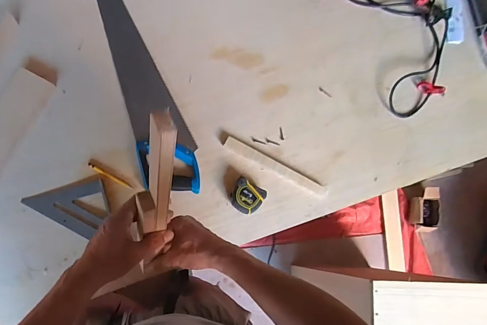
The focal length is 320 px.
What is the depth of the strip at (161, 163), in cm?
40.3
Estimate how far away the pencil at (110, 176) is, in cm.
73.5
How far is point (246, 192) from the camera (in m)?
0.726
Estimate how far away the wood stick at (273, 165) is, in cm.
77.6
